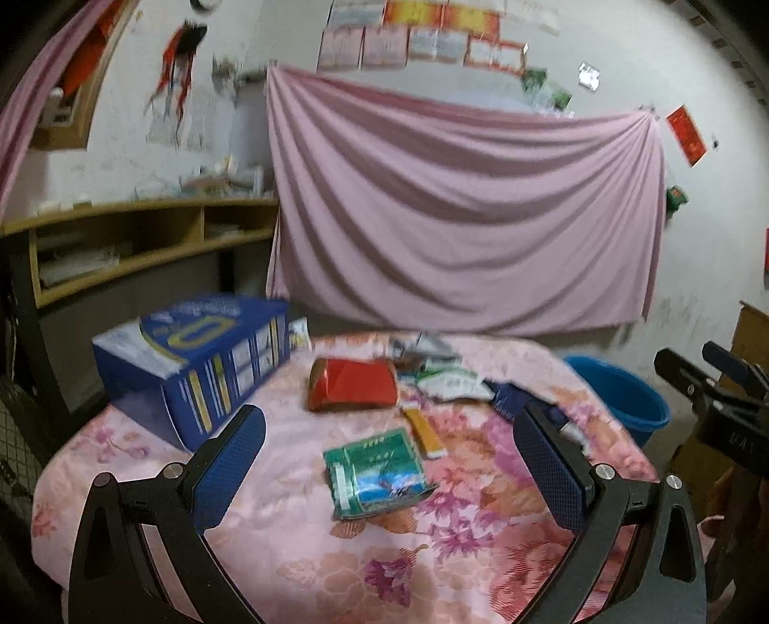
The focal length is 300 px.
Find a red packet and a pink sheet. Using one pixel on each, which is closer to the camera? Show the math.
Red packet: at (340, 384), depth: about 24.7 cm
Pink sheet: at (468, 555), depth: about 12.1 cm
Depths: 12.1 < 24.7
Closer: pink sheet
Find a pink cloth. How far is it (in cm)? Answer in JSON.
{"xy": [423, 213], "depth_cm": 109.4}
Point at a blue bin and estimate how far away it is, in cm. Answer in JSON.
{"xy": [631, 399], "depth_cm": 46.6}
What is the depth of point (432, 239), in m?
1.112
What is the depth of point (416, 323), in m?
1.172
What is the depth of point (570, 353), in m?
1.263
